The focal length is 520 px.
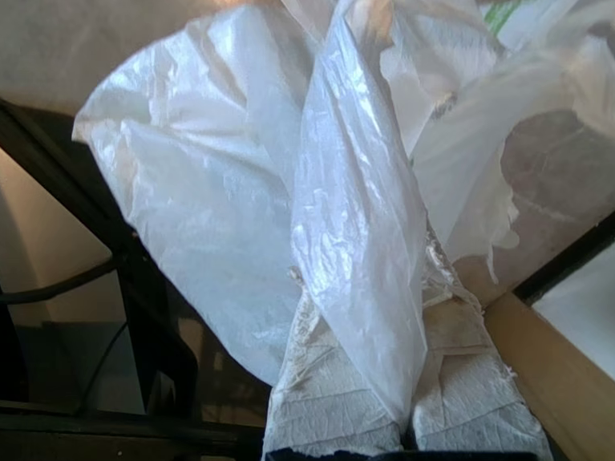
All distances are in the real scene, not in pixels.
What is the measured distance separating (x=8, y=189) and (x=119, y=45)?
0.914ft

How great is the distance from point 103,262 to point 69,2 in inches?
13.26

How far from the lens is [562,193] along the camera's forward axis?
73.4 centimetres

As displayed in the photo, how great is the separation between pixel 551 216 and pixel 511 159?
0.11 meters

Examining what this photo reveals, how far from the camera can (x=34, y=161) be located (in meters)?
0.41

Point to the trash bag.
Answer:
(231, 171)

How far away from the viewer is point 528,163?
714 millimetres

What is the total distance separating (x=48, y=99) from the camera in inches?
24.56

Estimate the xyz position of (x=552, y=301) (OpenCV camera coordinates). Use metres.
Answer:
(0.353, 0.102, 0.734)

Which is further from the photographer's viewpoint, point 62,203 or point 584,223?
point 584,223

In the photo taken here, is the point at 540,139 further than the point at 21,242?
Yes

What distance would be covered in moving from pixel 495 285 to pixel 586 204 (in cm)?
17.6

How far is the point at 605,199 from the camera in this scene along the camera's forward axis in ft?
2.46

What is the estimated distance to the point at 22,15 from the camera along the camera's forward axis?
59.7 centimetres

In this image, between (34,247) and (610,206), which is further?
(610,206)

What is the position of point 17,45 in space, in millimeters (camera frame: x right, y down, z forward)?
(-330, -211, 604)

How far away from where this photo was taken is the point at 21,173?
40.6 cm

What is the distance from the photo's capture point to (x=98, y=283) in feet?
1.46
